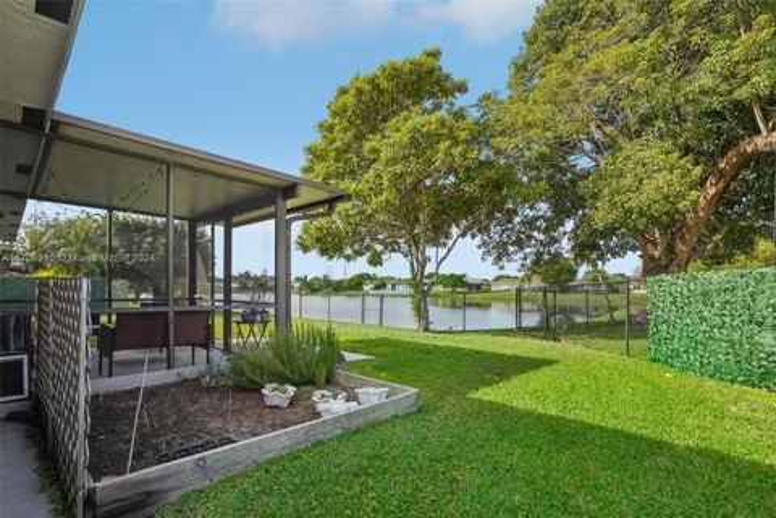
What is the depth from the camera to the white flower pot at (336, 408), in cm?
366.6
